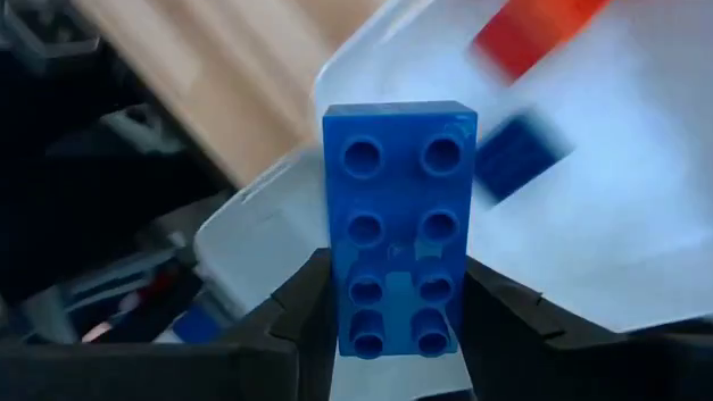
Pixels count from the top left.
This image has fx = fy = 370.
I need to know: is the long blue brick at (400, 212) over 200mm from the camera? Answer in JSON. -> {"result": false}
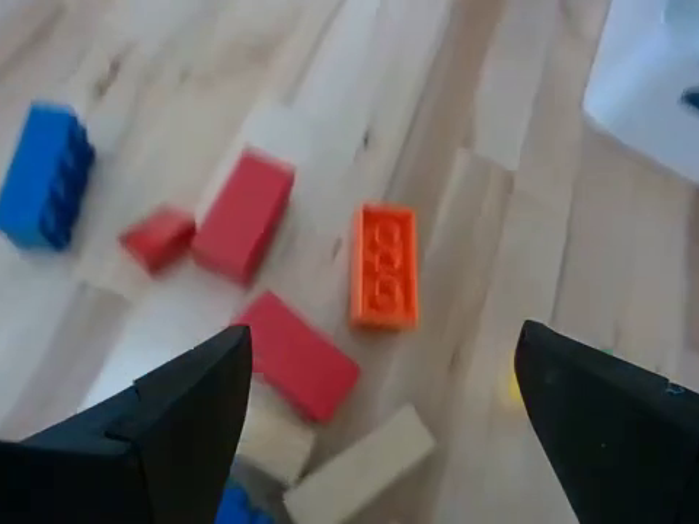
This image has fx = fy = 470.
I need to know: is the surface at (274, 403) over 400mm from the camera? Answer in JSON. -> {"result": false}
